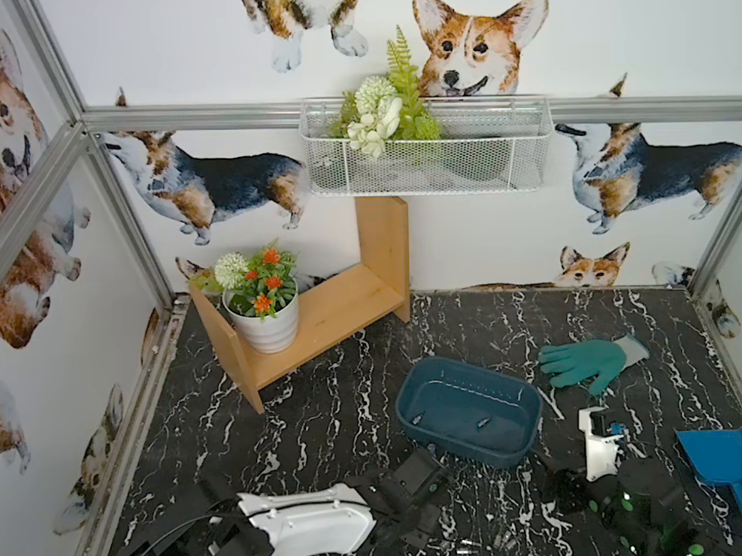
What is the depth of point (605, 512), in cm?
70.7
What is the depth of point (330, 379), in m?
1.098
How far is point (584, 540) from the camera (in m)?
0.889
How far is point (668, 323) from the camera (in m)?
1.194
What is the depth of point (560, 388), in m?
1.072
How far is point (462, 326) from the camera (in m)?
1.188
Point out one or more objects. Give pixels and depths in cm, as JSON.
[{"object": "teal plastic storage box", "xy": [472, 412], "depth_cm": 105.3}, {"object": "white pot with flowers", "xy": [260, 294], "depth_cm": 94.1}, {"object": "wooden shelf", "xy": [334, 310], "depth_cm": 113.8}, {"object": "green work glove", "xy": [568, 364], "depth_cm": 109.8}, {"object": "blue plastic dustpan", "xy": [720, 457], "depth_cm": 97.8}]
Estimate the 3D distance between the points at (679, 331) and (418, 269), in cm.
56.5
